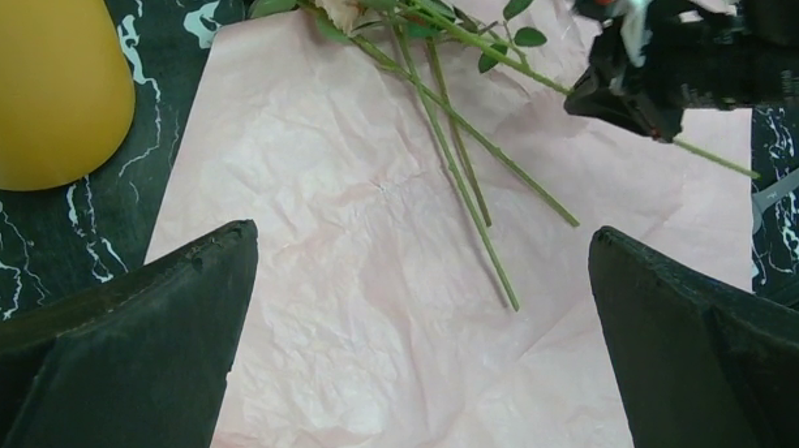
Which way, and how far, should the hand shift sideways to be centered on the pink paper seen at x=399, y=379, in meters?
0.020 m left.
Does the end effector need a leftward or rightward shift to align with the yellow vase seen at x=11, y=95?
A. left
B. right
A. left
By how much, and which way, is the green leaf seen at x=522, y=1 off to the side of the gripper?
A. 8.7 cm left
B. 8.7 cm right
B. 8.7 cm right
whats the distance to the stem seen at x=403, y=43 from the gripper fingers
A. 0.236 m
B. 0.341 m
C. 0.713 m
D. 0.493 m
B. 0.341 m
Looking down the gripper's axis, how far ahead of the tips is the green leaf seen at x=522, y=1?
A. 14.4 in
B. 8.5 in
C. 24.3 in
A. 14.4 in
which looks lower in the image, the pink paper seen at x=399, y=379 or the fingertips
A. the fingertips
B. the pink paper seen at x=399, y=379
B. the pink paper seen at x=399, y=379
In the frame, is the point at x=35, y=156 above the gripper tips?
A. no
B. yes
B. yes
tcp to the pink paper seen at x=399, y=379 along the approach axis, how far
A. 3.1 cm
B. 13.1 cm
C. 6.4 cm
C. 6.4 cm
